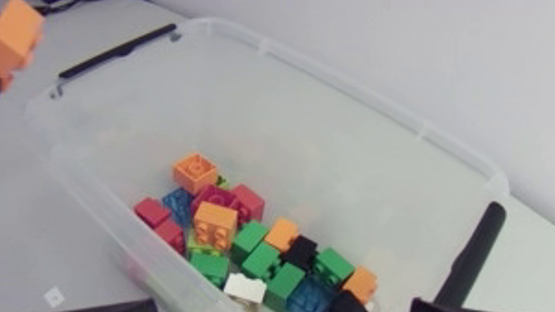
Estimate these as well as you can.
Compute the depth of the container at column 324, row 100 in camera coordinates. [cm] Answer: 31.0 centimetres
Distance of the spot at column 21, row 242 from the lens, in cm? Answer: 36.7 centimetres
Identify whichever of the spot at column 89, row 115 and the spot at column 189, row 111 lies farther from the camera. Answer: the spot at column 189, row 111
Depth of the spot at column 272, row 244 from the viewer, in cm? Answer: 35.8 centimetres
